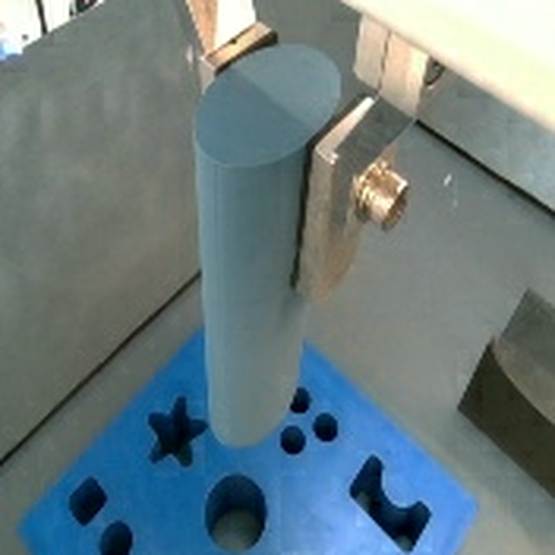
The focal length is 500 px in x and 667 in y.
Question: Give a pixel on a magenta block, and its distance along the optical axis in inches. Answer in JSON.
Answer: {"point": null, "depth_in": null}

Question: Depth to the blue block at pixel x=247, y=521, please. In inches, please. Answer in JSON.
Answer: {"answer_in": 15}

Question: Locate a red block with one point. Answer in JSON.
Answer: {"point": null}

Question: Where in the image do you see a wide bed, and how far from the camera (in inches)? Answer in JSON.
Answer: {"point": null, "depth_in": null}

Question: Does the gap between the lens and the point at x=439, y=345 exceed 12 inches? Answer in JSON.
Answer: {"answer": true}

